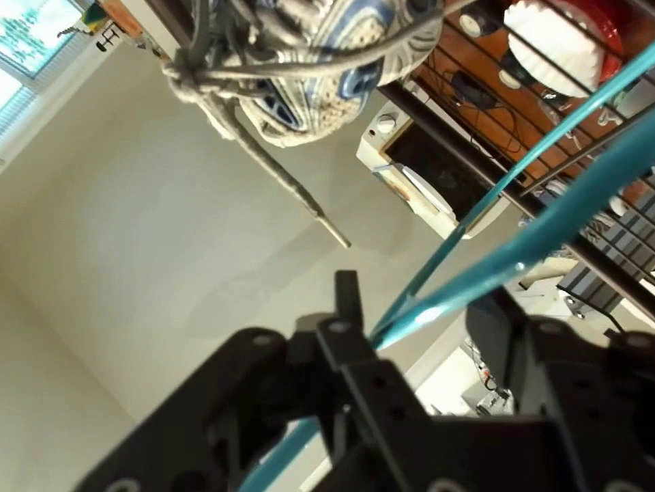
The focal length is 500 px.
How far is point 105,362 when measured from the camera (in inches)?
90.92

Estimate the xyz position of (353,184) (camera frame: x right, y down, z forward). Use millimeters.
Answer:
(121, -287, 2330)

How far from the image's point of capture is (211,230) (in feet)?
7.65

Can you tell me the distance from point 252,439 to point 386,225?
2.21m

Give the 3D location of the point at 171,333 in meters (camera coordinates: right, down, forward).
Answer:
(-0.718, 0.400, 2.290)

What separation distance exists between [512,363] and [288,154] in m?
2.29

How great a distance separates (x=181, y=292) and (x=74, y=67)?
1048 mm

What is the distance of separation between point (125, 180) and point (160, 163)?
7.15 inches

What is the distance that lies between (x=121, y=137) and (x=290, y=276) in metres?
1.06

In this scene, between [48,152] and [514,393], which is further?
[48,152]

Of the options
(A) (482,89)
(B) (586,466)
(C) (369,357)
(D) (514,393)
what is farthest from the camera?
(A) (482,89)

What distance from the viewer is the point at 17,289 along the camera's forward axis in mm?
2342

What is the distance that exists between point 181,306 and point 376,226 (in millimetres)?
967

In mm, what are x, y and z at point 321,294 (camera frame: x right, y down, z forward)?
(-27, 219, 2279)

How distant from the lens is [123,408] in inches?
89.83

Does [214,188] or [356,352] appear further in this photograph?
[214,188]

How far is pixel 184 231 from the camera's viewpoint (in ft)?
7.65

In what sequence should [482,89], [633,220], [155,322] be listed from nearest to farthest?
[633,220], [482,89], [155,322]

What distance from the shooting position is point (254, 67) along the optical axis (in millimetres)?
179

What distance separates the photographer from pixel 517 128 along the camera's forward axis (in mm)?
994

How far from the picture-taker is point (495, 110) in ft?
3.28

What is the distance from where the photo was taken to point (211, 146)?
2.39 m

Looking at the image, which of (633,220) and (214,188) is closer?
(633,220)
